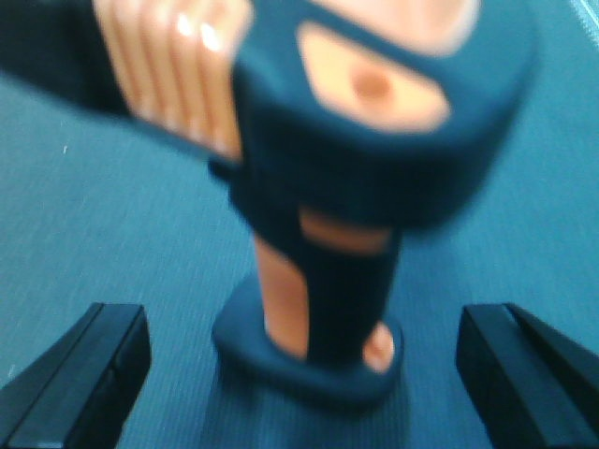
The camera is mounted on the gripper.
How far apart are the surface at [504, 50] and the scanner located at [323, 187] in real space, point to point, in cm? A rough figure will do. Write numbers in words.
Three centimetres
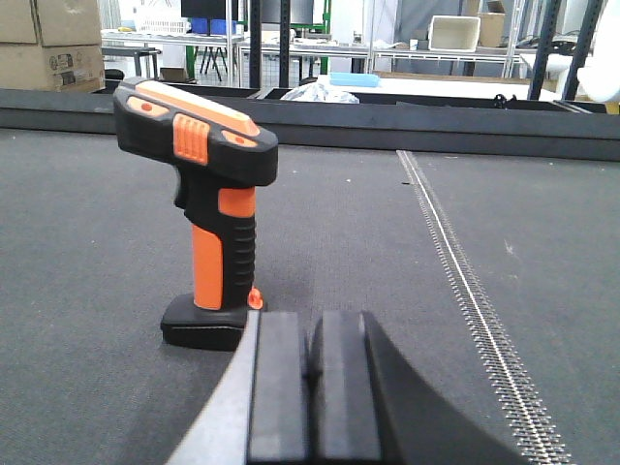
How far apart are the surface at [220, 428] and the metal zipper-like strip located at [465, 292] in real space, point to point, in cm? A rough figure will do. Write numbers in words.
Forty centimetres
